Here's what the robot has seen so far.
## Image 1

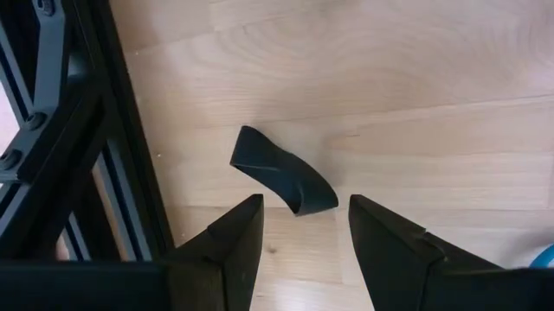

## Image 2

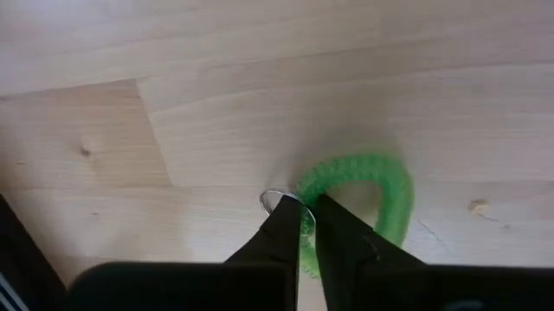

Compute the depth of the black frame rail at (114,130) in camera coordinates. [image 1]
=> About 6.1 inches
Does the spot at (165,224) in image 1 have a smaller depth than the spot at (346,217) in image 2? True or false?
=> False
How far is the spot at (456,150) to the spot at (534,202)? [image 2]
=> About 1.3 inches
